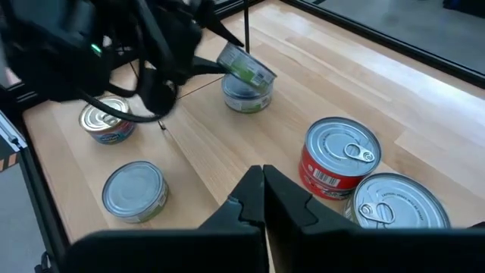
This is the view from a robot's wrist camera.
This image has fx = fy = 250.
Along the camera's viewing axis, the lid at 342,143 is 29.0 cm out.
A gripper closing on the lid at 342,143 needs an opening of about 8.5 cm.
